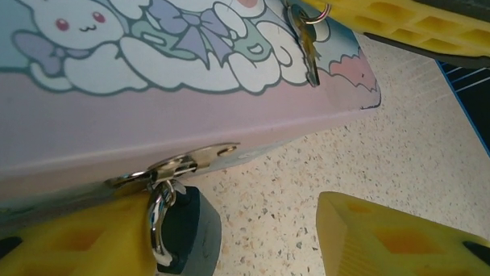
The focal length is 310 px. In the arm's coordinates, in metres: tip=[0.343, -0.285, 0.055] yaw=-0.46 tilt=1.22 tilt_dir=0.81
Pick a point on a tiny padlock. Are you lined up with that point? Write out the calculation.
Tiny padlock: at (188, 234)
Going straight down, the gripper lands at: (221, 214)
Error right in the image ~ -0.013 m
Error up in the image ~ -0.008 m
Image right, in the arm's axes = (cos(yaw), sin(yaw)) = (cos(-0.46), sin(-0.46)) = (0.896, -0.444)
Image up, in the arm's axes = (-sin(yaw), cos(yaw)) = (0.444, 0.896)
Move = error right * image right + error up * image up = -0.013 * (0.896, -0.444) + (-0.008) * (0.444, 0.896) = (-0.015, -0.001) m
Target = tip + move = (0.343, -0.285) + (-0.015, -0.001) = (0.328, -0.286) m
Length of the move = sqrt((-0.015)**2 + (-0.001)**2) = 0.015 m
Lined up (within 0.02 m)? 0.015 < 0.02, so yes
